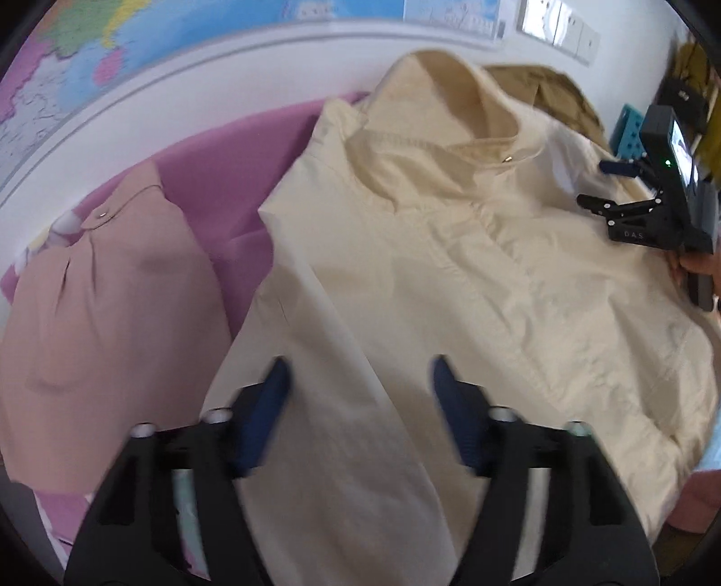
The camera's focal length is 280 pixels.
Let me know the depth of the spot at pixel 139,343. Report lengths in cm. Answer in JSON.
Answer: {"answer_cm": 11.5}
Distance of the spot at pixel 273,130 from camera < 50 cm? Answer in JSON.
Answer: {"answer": true}
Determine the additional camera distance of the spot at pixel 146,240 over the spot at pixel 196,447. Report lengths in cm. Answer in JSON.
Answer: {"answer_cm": 8.2}
